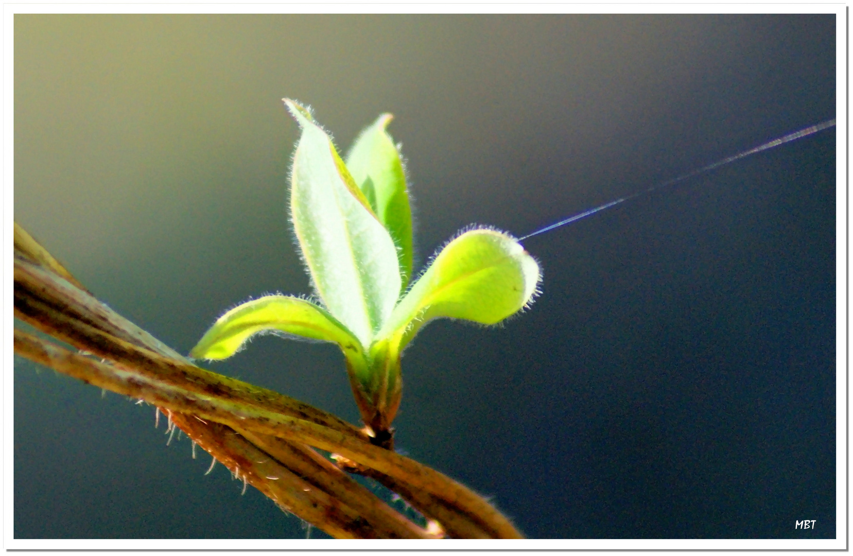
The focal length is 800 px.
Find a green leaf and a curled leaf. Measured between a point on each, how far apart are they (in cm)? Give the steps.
Green leaf: at (340, 236), depth ≈ 7.3 cm
Curled leaf: at (273, 320), depth ≈ 6.8 cm
Difference across the image ≈ 0.9 cm
Depth difference = 7.3 − 6.8 = 0.5 cm
Straight-line distance = √(difference across the image² + depth difference²) = √(0.9² + 0.5²) = 1.0 cm
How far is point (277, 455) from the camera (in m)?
0.061
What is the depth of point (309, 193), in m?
0.075
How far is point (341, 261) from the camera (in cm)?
7.4
